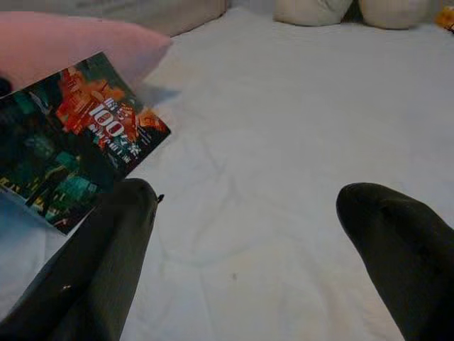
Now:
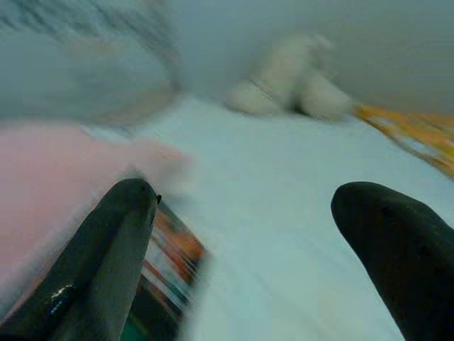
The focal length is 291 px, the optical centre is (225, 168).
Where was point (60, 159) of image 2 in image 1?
[18, 31]
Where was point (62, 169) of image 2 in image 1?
[14, 37]
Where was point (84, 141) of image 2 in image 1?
[50, 21]
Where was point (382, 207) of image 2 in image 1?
on the gripper
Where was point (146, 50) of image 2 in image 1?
out of view
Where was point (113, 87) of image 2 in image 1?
out of view
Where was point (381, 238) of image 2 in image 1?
on the gripper
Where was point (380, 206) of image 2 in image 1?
on the gripper
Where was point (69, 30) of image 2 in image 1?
out of view
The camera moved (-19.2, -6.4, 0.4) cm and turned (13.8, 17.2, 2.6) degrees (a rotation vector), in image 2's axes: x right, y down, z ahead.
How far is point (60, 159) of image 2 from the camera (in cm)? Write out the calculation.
Match in image 1: (18, 31)
Lens distortion: small
Without the rotation = (18, 31) rotated by (-13.8, -17.2, -2.6) degrees = (-130, 94)
Disparity in x = -130 − 60 = -190 px
Pixels from centre = -130 − 225 = -355 px
Depth = (focal length × move right − pixels from centre × move ahead) / disparity = (291 × (-19.2) − (-355) × 0.4) / (-190) = (-5587.2 − (-142)) / (-190) = -5445.2 / (-190) = 28.7 cm
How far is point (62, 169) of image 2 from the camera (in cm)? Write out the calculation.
Match in image 1: (14, 37)
Lens distortion: small
Without the rotation = (14, 37) rotated by (-13.8, -17.2, -2.6) degrees = (-138, 100)
Disparity in x = -138 − 62 = -200 px
Pixels from centre = -138 − 225 = -363 px
Depth = (focal length × move right − pixels from centre × move ahead) / disparity = (291 × (-19.2) − (-363) × 0.4) / (-200) = (-5587.2 − (-145.2)) / (-200) = -5442 / (-200) = 27.2 cm
